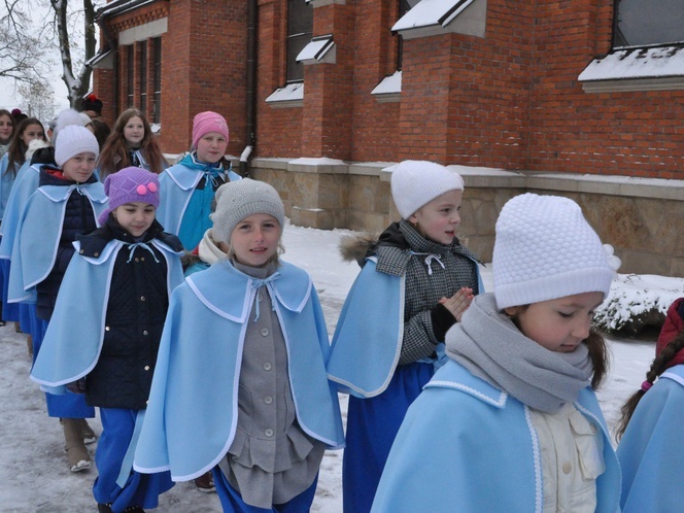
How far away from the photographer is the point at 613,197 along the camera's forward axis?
9030mm

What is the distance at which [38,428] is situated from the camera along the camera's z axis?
5095 mm

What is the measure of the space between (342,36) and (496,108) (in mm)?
4342

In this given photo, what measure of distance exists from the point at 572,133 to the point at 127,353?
24.0 feet

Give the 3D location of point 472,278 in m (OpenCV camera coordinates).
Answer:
(0.54, 0.09, 3.24)

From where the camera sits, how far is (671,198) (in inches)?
327

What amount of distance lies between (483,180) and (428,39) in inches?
76.2

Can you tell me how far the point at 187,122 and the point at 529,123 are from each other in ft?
28.8

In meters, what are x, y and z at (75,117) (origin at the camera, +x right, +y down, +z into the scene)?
(-2.41, -1.25, 7.10)

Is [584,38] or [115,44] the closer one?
[584,38]

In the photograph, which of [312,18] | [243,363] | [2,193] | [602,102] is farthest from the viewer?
[312,18]

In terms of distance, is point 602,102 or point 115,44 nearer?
point 602,102

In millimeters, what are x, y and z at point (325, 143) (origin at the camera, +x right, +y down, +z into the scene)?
(-292, -1942, 13480)

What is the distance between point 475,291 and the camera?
329 cm

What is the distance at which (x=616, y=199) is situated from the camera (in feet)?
29.5

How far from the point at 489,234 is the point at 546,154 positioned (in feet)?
4.11

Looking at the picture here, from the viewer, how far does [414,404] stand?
171cm

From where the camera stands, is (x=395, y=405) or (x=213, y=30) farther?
(x=213, y=30)

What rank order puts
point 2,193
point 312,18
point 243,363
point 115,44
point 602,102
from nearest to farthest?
1. point 243,363
2. point 2,193
3. point 602,102
4. point 312,18
5. point 115,44

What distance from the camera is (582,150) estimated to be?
9.46 m

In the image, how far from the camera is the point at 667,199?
8.39 meters

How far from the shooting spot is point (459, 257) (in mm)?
3224

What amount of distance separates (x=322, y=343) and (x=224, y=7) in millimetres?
14807
